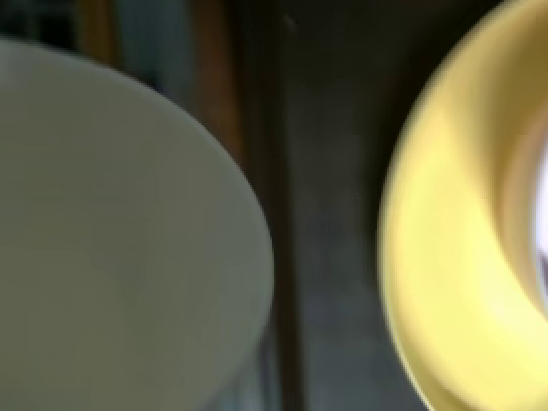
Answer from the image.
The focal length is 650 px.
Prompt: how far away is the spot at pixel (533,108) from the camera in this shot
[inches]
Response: 8.7 in or so.

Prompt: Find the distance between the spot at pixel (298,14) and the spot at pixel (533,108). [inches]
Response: Close to 3.4 in.

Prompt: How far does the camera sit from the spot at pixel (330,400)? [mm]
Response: Approximately 227 mm.

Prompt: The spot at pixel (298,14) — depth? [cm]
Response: 21.8 cm, roughly.

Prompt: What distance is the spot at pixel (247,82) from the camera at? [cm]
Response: I'd estimate 21.7 cm.

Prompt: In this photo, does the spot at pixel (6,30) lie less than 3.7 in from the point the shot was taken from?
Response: no

